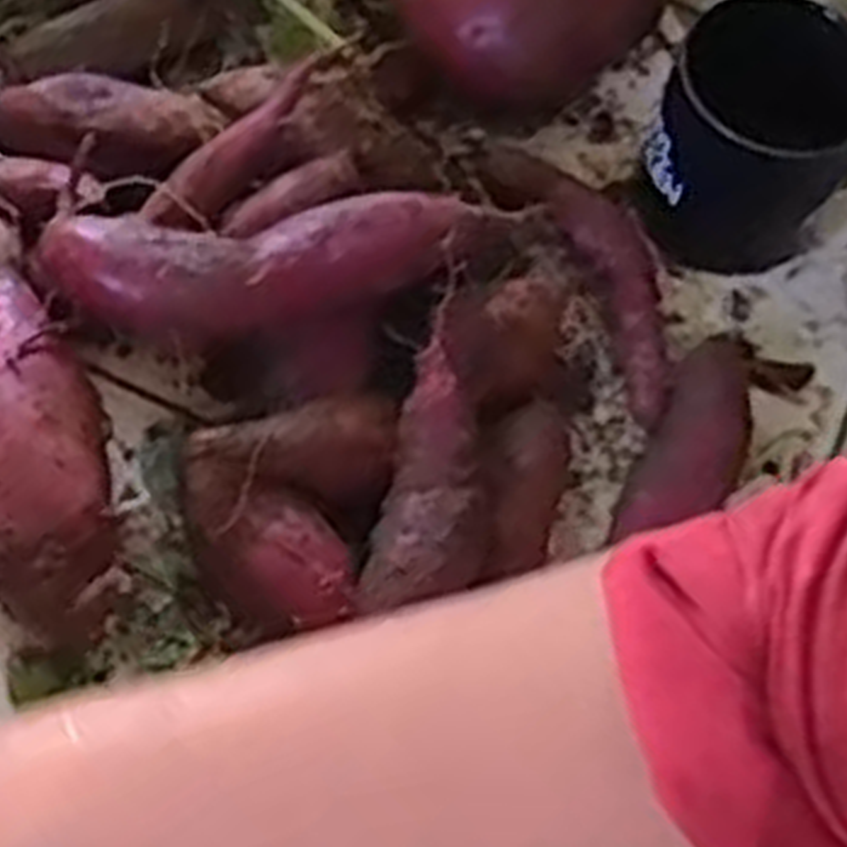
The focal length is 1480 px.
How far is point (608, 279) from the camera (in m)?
0.622
